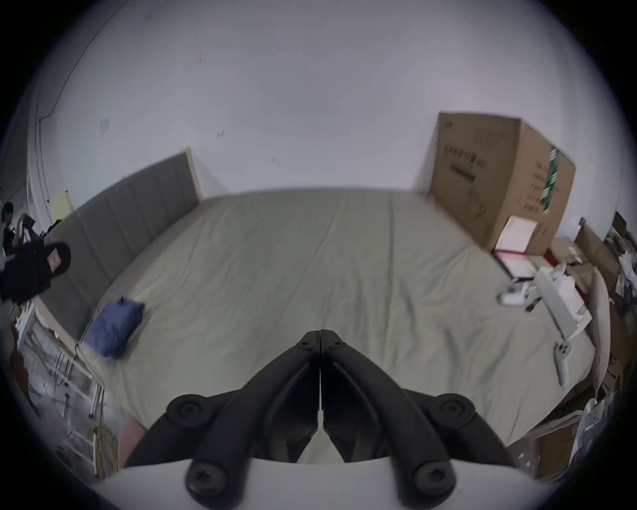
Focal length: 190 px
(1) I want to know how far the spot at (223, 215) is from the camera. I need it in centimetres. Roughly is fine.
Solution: about 79 centimetres
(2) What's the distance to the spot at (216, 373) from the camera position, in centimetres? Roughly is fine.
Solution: about 27 centimetres
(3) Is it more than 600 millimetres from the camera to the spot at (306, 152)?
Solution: yes
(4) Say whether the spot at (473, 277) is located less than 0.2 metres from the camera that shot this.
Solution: no
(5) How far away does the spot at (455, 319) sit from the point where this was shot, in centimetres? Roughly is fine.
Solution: about 33 centimetres
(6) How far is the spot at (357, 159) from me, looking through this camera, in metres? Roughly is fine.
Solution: about 0.94 metres
